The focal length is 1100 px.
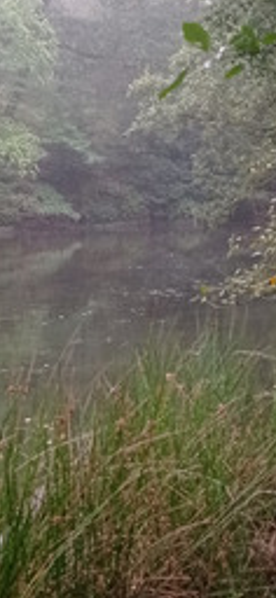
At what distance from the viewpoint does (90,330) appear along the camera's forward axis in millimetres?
11525

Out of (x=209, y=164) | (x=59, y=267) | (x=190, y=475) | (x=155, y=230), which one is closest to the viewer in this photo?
(x=190, y=475)

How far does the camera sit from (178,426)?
11.1 ft

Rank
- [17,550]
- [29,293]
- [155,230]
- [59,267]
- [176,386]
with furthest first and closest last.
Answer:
[155,230] > [59,267] > [29,293] > [176,386] > [17,550]

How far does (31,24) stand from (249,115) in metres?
14.2

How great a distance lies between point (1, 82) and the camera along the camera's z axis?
2403 cm

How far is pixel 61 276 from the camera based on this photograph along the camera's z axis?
56.3ft

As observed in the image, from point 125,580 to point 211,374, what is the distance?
1.76 metres

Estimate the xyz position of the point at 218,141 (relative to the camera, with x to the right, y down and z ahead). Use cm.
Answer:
(126, -248, 1744)

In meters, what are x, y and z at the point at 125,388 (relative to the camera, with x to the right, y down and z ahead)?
(-0.04, 0.31, 3.73)

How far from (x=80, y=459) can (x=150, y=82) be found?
1107 cm

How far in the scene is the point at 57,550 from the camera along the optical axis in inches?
96.5

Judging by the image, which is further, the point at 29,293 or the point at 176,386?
the point at 29,293

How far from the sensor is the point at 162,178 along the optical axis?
28.2 meters

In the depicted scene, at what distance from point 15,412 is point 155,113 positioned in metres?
10.9

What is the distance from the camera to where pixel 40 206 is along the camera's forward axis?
2580cm

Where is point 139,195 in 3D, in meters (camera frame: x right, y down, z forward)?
(0.02, -2.66, 28.19)

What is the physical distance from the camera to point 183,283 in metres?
15.9

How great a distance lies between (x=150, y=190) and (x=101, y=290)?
43.9ft

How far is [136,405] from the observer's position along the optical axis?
3.52m

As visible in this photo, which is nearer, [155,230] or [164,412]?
[164,412]

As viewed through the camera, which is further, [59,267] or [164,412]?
[59,267]

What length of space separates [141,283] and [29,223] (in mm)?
10156
